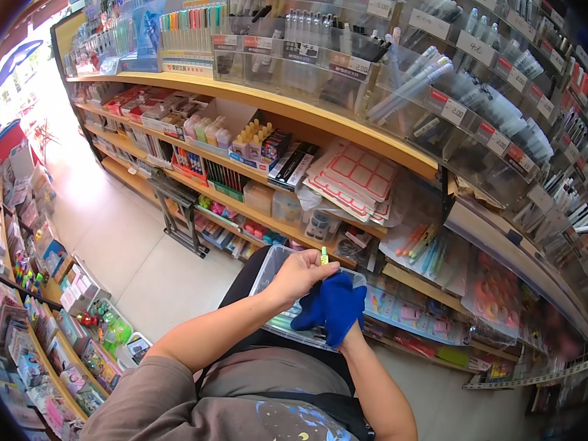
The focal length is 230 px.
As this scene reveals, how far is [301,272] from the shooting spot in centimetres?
32.2

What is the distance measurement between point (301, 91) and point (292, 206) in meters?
0.325

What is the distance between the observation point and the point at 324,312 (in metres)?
0.327

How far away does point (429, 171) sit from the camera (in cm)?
28.6

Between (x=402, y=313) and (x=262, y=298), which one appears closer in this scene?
(x=262, y=298)

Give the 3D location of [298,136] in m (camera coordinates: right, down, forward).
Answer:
(0.012, -0.213, 0.545)

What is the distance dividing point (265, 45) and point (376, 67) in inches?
6.77

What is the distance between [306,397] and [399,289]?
0.509 meters

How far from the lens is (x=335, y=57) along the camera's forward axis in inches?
9.58

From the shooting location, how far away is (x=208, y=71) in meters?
0.365

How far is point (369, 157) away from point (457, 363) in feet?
3.829

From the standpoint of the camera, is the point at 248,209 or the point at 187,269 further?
the point at 187,269

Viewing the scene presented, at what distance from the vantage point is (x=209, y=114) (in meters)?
0.568

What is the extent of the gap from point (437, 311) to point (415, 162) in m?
0.602

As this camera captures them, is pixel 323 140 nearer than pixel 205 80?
No

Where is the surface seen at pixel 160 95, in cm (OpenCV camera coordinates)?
(-50.3, -47.1, 64.7)

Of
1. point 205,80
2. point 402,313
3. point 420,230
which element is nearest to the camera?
point 205,80

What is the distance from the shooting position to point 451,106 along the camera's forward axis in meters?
0.211

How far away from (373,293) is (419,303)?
185 mm

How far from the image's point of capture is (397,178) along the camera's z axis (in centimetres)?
50.7

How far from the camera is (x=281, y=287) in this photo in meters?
0.309

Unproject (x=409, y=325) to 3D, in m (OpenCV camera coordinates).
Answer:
(0.371, 0.338, 0.604)

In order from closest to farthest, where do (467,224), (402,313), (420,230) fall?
1. (467,224)
2. (420,230)
3. (402,313)
